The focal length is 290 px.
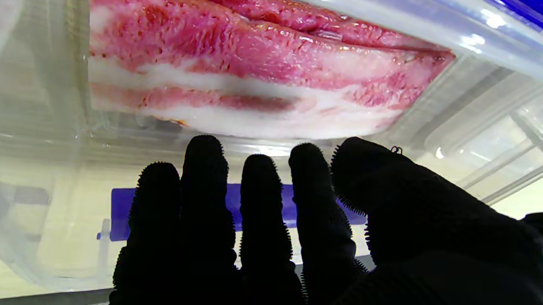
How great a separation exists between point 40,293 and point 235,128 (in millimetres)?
324

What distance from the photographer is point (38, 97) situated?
12.1 cm

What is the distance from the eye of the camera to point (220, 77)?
0.116 m

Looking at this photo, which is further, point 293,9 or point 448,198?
point 293,9

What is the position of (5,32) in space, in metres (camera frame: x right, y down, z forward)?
(-0.087, -0.040, 0.097)

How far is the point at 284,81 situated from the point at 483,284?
96 mm

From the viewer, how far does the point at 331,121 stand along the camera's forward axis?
15.2 centimetres

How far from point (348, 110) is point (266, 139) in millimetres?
45

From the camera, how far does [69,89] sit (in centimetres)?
12.0

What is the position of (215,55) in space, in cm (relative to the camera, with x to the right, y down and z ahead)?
(-2.1, -3.7, 11.1)

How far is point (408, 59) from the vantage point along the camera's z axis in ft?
0.447

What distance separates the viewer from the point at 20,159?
148 millimetres

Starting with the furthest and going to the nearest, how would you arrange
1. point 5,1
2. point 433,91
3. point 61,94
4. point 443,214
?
point 433,91 > point 61,94 > point 5,1 > point 443,214

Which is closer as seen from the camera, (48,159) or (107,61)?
(107,61)

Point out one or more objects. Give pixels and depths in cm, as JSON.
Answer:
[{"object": "bacon", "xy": [251, 73], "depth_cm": 11.7}]

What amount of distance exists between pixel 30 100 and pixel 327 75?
125 millimetres

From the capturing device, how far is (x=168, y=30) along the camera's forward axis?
9.9 cm

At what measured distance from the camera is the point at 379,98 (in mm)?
153
